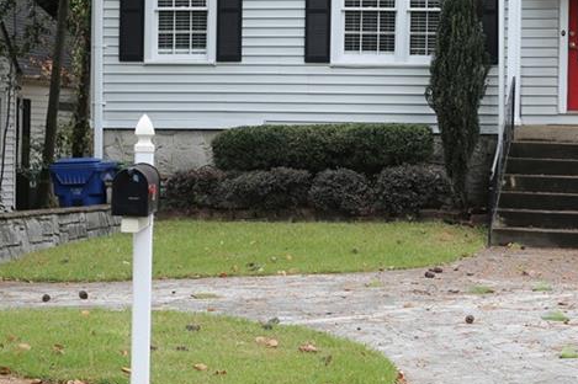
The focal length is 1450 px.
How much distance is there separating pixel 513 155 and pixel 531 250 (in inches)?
87.2

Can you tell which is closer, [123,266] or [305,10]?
[123,266]

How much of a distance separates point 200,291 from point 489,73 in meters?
7.77

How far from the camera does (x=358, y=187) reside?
1902 cm

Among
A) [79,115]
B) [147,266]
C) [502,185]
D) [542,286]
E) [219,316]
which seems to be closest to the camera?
[147,266]

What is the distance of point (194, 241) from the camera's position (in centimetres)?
1729

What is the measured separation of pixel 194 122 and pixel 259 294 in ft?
26.7

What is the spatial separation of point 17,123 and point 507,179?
1229 centimetres

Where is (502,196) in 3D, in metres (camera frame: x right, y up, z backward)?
(2.69, -0.06, -18.15)

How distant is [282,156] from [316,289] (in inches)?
241

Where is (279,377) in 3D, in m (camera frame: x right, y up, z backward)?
(-0.06, -1.12, -8.85)

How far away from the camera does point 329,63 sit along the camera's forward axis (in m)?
20.5

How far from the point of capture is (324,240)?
17.1m

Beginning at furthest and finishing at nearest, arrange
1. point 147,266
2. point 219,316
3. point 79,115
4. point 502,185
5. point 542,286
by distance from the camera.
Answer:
point 79,115
point 502,185
point 542,286
point 219,316
point 147,266

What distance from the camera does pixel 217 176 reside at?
1978 centimetres

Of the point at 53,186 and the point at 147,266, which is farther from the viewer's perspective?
the point at 53,186

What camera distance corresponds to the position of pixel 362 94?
20.5m

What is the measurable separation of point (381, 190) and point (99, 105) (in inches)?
189

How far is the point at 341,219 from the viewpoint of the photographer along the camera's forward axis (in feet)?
63.2

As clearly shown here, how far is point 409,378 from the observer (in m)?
9.27

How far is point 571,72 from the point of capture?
2010 centimetres

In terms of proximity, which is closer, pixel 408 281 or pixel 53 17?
pixel 408 281

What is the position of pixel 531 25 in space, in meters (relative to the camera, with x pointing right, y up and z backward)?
(3.43, 2.36, -20.25)
